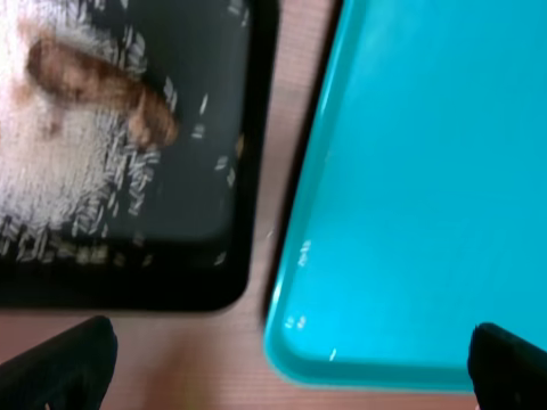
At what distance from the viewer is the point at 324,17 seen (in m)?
0.202

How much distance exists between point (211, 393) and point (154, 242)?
13.9 cm

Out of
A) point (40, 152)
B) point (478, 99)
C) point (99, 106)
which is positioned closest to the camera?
point (99, 106)

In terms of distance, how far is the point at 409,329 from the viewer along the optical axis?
288 mm

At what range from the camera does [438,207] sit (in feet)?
0.824

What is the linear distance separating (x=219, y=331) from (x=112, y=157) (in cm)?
14.2

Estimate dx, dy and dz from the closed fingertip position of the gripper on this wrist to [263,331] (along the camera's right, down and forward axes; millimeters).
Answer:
(-11, 61, 181)

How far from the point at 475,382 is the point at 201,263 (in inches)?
7.25

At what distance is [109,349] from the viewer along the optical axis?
96mm

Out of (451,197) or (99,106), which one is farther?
(451,197)

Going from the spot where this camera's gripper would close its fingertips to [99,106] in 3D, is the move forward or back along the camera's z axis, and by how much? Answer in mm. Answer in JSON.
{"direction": "forward", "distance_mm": 88}

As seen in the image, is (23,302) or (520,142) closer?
(23,302)

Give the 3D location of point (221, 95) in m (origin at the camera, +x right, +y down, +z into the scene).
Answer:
(-0.028, -0.061, 0.208)

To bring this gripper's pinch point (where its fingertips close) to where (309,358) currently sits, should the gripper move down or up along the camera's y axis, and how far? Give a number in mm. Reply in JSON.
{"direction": "down", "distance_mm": 85}

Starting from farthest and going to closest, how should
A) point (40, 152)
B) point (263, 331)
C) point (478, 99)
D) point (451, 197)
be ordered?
point (263, 331), point (451, 197), point (478, 99), point (40, 152)

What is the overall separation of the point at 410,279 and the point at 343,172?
0.337 ft

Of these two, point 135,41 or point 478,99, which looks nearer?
point 135,41

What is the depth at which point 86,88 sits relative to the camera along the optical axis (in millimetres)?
177

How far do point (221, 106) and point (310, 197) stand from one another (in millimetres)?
77

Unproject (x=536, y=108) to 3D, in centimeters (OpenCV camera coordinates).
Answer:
(17.3, -6.4, 23.3)

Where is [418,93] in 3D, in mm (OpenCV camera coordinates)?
(89, -68, 221)

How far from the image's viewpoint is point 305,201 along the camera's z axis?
0.232m

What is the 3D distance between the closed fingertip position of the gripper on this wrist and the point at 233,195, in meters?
0.144

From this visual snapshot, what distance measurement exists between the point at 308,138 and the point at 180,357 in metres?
0.183

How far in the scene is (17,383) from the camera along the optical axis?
65 millimetres

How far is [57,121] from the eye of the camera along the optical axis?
0.651 ft

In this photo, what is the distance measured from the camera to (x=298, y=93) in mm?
216
